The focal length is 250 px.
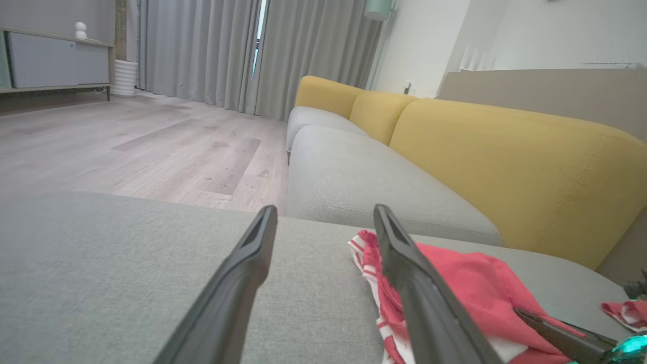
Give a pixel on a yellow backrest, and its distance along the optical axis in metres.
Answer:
(505,151), 0.767 metres

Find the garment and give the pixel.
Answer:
(469, 283)

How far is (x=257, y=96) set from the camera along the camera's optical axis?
10.780 feet

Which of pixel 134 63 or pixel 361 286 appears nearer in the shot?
pixel 361 286

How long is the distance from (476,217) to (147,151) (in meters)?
1.620

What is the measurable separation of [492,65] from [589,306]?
1771 mm

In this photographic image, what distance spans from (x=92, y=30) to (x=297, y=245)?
10.520ft

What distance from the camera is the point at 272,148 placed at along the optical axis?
207.5 centimetres

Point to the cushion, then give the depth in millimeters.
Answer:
[100, 273], 206 millimeters

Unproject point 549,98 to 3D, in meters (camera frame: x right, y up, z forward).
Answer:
(0.918, 0.381, 0.959)

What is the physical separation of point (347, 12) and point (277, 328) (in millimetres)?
3704

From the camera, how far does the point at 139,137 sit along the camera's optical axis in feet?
5.109

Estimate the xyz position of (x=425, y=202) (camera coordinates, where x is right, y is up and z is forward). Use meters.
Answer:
(0.273, -0.026, 0.657)

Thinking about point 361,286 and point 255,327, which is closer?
point 255,327

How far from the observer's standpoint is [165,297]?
19.9 centimetres

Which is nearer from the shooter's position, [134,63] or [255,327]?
[255,327]

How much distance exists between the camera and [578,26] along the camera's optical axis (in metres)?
1.076

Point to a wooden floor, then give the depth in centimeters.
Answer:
(126, 146), 138.5 centimeters

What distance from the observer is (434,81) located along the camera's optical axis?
5.810 feet

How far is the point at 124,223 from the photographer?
27.9 cm

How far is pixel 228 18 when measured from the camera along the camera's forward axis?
114.11 inches
